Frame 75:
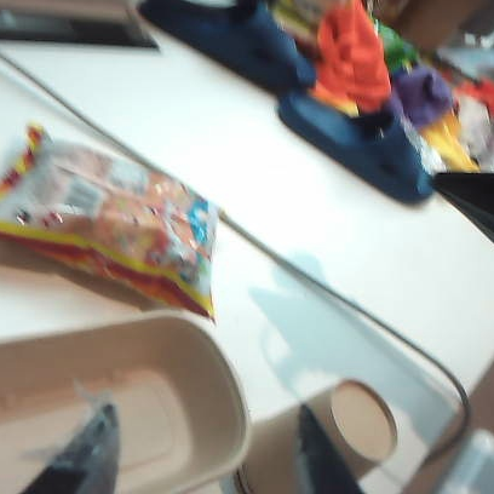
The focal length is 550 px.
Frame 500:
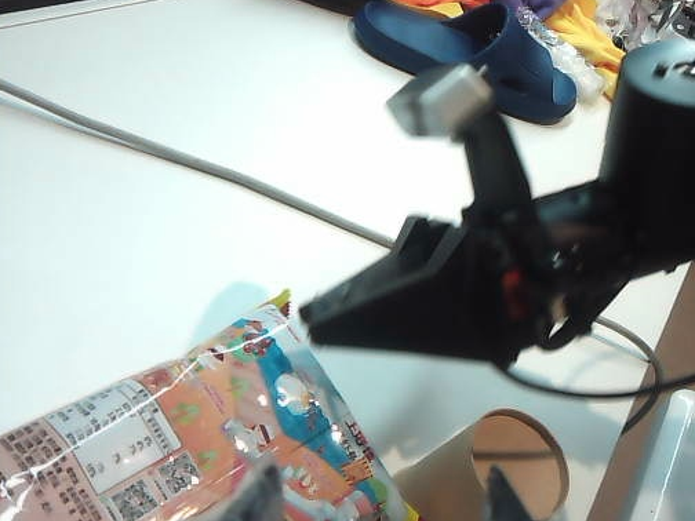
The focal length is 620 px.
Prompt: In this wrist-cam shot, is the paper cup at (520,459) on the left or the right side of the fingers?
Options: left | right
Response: right

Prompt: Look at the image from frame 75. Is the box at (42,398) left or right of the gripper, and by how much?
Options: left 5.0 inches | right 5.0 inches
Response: left 5.0 inches

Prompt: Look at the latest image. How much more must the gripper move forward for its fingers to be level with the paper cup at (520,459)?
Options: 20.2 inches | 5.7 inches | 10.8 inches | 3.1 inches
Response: 5.7 inches

